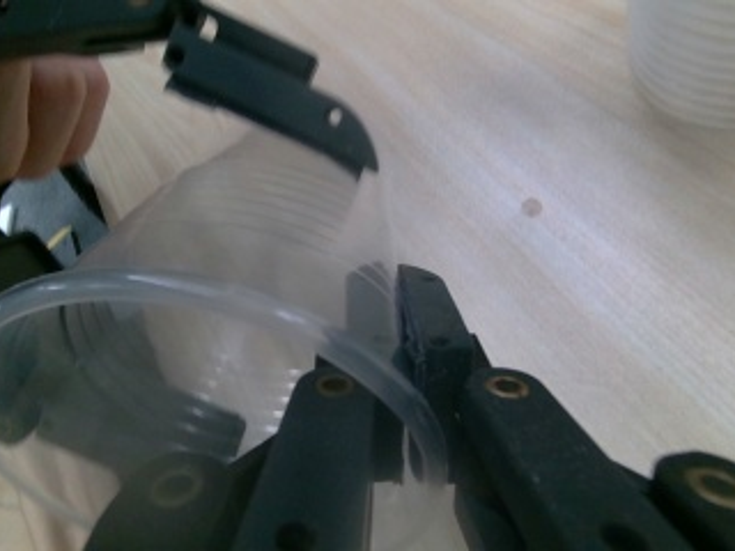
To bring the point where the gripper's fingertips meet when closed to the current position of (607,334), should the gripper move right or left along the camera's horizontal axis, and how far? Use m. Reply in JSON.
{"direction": "right", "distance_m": 0.063}

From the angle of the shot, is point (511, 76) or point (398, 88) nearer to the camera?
point (511, 76)

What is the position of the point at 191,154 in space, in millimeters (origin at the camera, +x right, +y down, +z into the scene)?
(-89, -61, 249)

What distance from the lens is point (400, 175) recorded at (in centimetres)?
19.0

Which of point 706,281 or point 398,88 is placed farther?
point 398,88

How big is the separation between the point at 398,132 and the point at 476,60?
0.130 feet

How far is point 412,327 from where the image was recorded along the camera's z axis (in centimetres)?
9.1

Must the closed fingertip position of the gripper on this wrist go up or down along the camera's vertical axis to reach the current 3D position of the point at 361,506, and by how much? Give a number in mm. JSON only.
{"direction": "down", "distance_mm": 16}

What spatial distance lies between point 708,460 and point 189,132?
0.840 ft

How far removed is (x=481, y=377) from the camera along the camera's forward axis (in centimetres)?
7.8

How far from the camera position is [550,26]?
185 mm

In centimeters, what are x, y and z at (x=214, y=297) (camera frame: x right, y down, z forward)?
(-2.3, 0.3, 7.4)

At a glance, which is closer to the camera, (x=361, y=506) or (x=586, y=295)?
(x=361, y=506)

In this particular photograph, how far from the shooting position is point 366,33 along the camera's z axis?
22.5 cm

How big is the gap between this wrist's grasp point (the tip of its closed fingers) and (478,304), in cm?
5.6

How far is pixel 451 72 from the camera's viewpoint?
0.646 feet

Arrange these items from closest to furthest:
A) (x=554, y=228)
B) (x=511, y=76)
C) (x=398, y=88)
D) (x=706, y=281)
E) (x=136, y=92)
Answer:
1. (x=706, y=281)
2. (x=554, y=228)
3. (x=511, y=76)
4. (x=398, y=88)
5. (x=136, y=92)

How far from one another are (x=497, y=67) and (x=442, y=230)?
68 millimetres

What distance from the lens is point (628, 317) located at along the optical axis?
14.0 cm

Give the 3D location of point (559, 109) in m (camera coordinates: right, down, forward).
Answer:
(0.065, -0.056, 0.172)

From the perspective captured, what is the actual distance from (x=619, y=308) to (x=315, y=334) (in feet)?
0.336

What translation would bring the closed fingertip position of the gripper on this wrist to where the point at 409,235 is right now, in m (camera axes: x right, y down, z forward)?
(0.011, -0.023, 0.066)

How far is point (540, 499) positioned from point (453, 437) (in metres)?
0.030

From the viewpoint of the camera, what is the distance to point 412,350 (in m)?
0.088

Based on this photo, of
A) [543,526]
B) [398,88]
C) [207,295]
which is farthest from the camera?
[398,88]

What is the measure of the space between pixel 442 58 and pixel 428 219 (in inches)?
2.83

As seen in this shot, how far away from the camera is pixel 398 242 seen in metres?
0.180
